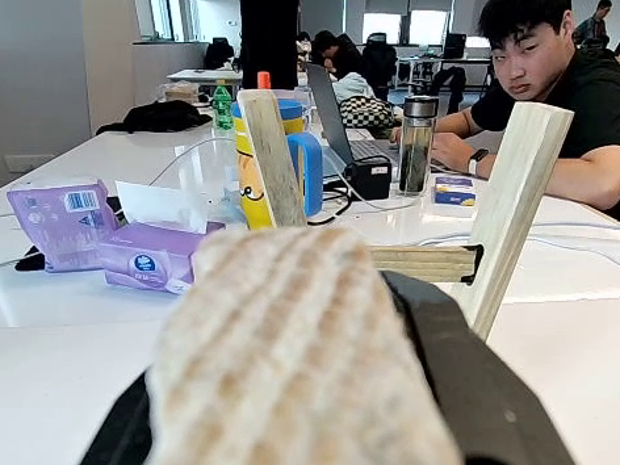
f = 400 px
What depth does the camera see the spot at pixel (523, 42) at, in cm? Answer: That's 84 centimeters.
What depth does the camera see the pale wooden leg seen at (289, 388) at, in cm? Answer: That's 6 centimeters.
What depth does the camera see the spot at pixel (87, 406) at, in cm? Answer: That's 33 centimeters.
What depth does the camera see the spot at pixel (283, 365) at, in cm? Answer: That's 6 centimeters.
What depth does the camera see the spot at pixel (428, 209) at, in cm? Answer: That's 70 centimeters.
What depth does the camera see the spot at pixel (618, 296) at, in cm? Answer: That's 45 centimeters.
